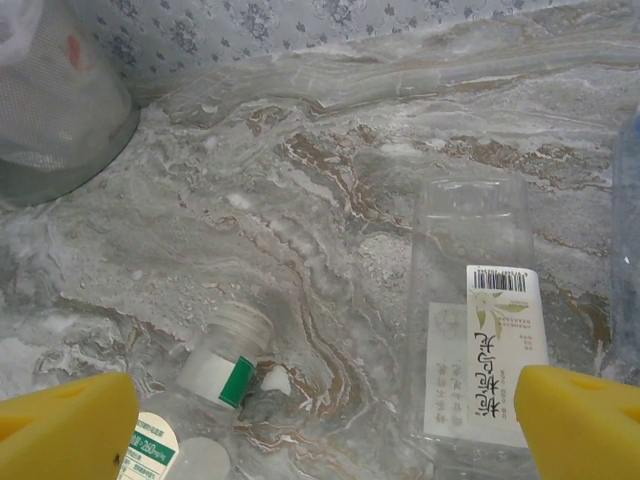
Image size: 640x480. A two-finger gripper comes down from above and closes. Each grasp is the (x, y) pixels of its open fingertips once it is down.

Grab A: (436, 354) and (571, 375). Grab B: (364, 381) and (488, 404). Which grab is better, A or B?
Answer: A

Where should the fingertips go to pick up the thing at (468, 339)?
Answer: [[442, 358], [565, 370]]

